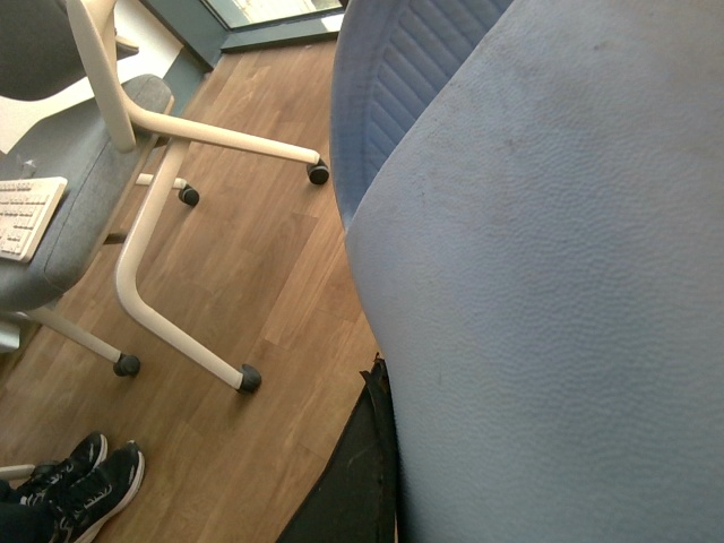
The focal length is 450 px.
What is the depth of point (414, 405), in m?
0.074
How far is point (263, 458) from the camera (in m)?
0.771
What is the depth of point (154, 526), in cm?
83.0
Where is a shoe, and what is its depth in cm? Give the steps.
Position in the image: (82, 509)
Endpoints: (82, 478), (110, 516)
Apparent span = sqrt((110 - 82)^2 + (516 - 478)^2) = 47 px
Actual span ≈ 9.0 cm
Distance = focal length * actual span / apparent span = 450 * 9.0 / 47 = 86.2 cm
